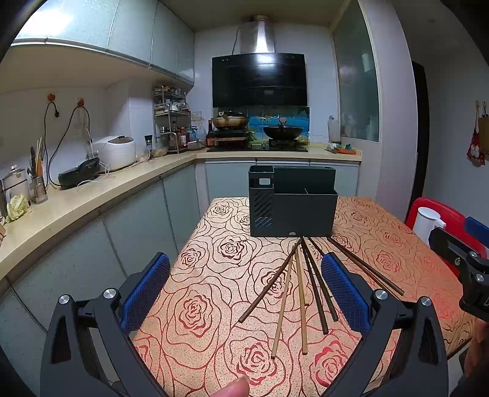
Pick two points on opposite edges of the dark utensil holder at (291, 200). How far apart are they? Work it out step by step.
True size ≈ 16.8 cm
Opposite edges: (293, 166), (293, 236)
Apparent size = 236 − 166 = 70 px
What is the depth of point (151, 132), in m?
1.31
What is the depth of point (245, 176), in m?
1.30
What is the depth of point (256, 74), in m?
1.38
